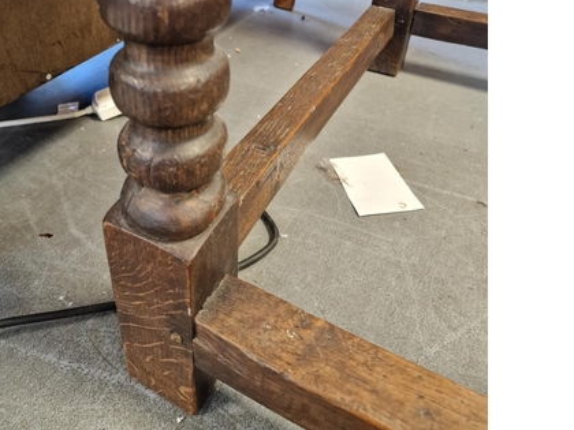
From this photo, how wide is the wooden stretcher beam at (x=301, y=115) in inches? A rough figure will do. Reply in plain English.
Best guess: 2 inches.
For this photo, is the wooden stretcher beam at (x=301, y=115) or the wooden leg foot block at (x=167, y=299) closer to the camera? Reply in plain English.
The wooden leg foot block is closer.
